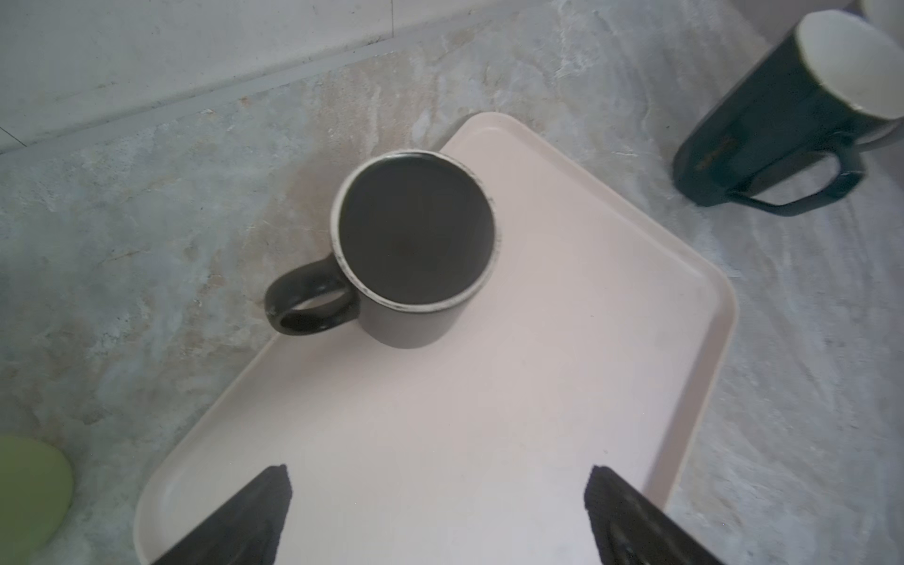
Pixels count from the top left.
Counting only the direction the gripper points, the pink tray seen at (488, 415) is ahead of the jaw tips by 103 millimeters.
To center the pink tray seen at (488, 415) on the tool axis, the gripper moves 39 millimeters to the right and 79 millimeters down.
